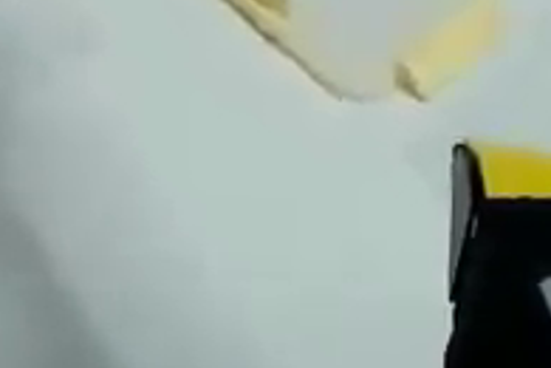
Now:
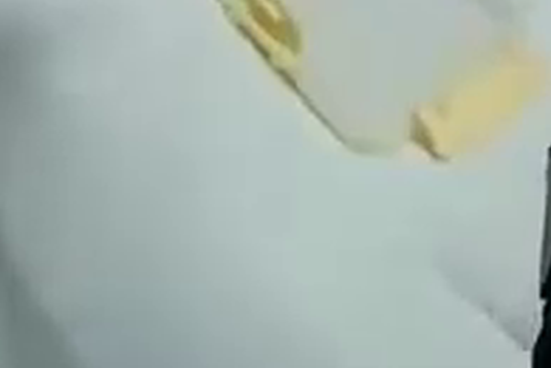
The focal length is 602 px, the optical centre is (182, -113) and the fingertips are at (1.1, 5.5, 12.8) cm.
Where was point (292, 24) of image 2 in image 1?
out of view
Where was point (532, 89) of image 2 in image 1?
[502, 36]
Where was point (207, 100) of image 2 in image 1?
[202, 64]
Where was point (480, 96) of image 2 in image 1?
[455, 45]
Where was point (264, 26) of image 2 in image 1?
out of view
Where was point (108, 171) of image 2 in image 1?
[113, 134]
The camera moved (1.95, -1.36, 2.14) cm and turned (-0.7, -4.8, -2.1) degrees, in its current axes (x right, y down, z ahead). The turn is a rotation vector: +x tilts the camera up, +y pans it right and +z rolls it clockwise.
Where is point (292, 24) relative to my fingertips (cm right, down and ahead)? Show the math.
Same point in image 1: out of view, so can't triangulate
Estimated depth ≈ 25.0 cm
Right of the camera ≈ 4.7 cm
Down from the camera ≈ 5.9 cm
From the fingertips = (right, down, depth) - fingertips = (4.7, 5.9, 25.0) - (1.1, 5.5, 12.8) = (3.6, 0.4, 12.2) cm
Is that point where the fingertips would close? no
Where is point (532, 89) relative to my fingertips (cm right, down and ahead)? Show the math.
Same point in image 1: (502, 36)
Lens distortion: too large to triangulate
Estimated depth ≈ 21.5 cm
Right of the camera ≈ 14.9 cm
Down from the camera ≈ 8.6 cm
From the fingertips = (right, down, depth) - fingertips = (14.9, 8.6, 21.5) - (1.1, 5.5, 12.8) = (13.8, 3.1, 8.7) cm
Is that point where the fingertips would close? no
